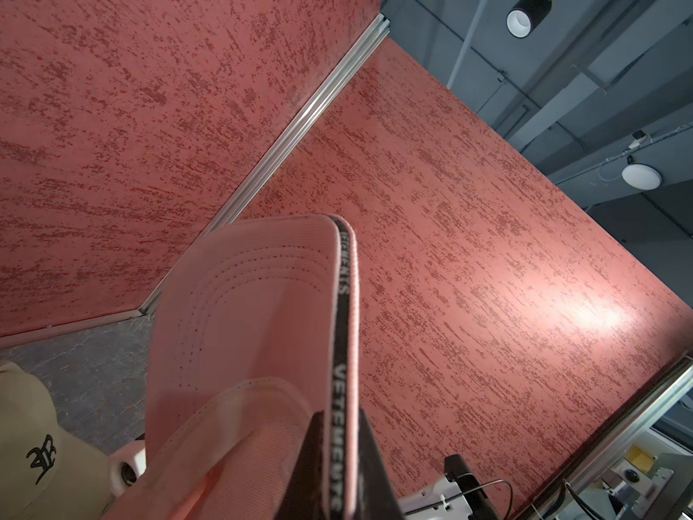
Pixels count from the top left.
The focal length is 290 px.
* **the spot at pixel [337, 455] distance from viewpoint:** 6 centimetres
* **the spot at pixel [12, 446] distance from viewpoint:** 32 centimetres
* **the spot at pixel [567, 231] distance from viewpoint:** 71 centimetres
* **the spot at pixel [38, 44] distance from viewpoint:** 28 centimetres
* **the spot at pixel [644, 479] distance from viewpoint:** 66 centimetres
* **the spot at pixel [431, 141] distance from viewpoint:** 75 centimetres
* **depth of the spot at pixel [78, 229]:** 46 centimetres
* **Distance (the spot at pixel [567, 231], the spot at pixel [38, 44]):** 95 centimetres
